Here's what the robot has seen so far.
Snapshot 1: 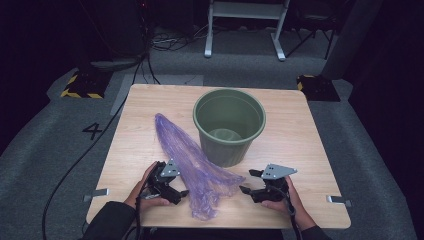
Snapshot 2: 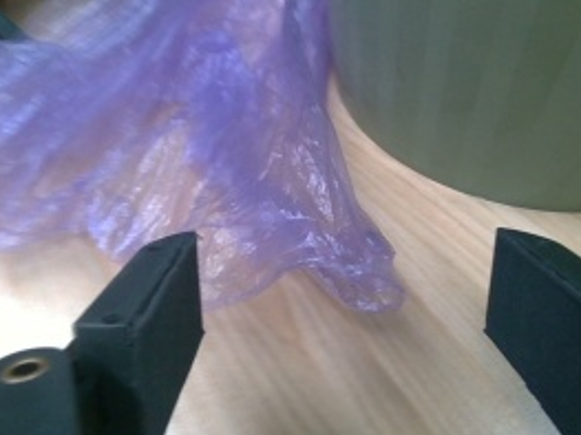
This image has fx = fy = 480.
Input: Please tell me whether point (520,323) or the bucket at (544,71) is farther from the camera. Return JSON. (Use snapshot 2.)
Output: {"result": "bucket at (544,71)"}
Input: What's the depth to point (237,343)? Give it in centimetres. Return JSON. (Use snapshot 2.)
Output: {"result_cm": 13.9}
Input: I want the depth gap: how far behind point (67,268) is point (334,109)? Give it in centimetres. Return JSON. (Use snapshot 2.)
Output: {"result_cm": 4.0}
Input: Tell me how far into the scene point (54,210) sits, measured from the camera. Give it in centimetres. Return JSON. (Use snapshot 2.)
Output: {"result_cm": 17.3}
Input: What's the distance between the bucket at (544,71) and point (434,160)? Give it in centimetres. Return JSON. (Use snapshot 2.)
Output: {"result_cm": 4.9}
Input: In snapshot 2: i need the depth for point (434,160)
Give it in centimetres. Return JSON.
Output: {"result_cm": 16.5}
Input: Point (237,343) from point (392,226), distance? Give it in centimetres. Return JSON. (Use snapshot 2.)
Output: {"result_cm": 6.4}
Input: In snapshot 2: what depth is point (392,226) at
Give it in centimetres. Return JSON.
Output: {"result_cm": 16.1}
